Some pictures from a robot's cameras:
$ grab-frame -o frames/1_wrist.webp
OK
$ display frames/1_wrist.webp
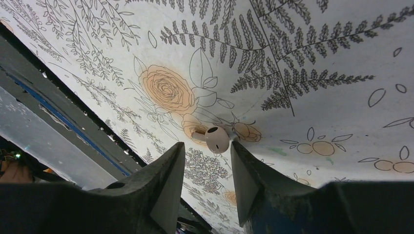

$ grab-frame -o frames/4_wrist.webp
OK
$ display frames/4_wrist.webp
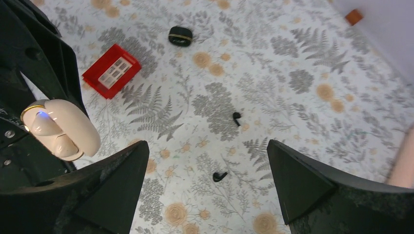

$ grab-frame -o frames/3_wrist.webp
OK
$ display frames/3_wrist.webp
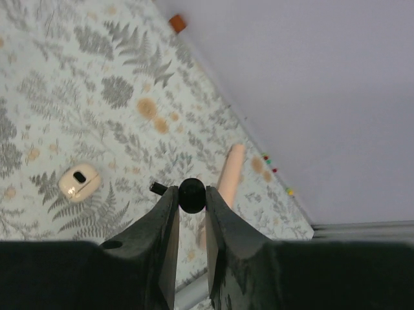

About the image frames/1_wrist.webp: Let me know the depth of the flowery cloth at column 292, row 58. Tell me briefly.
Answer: Estimated at 8.7 cm.
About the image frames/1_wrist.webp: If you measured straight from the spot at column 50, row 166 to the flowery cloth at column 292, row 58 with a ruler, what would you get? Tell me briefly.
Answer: Best guess: 74.9 cm.
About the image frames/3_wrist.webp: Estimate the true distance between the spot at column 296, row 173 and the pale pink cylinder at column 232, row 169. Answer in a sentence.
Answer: I get 21.2 cm.
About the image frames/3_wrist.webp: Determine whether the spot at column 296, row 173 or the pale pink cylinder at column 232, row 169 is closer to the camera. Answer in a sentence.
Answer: The pale pink cylinder at column 232, row 169 sits closer.
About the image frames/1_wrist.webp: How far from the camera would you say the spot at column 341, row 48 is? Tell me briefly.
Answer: 7.7 cm from the camera.
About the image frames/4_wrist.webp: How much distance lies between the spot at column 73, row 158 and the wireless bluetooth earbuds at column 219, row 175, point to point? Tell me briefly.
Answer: Somewhere around 29.2 cm.
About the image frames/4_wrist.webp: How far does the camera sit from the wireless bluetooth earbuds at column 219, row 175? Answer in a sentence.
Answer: It's about 41.7 cm away.
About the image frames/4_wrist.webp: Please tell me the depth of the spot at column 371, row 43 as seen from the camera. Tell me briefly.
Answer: Roughly 51.5 cm.
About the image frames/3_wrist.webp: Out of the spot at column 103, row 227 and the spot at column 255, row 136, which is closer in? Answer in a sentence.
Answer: The spot at column 103, row 227 is closest.
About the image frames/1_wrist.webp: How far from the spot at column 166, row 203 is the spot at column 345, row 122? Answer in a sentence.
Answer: My estimate is 8.9 cm.
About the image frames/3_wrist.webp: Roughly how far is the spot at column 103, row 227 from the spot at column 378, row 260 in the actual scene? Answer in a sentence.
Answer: That's roughly 42.0 cm.
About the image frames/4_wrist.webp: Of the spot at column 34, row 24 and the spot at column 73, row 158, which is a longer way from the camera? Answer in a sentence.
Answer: I'd go with the spot at column 73, row 158.
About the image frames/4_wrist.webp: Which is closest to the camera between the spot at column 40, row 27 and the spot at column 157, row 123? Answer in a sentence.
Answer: The spot at column 40, row 27 is closer to the camera.
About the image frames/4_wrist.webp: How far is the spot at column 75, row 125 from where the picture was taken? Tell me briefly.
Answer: Maybe 15.2 cm.
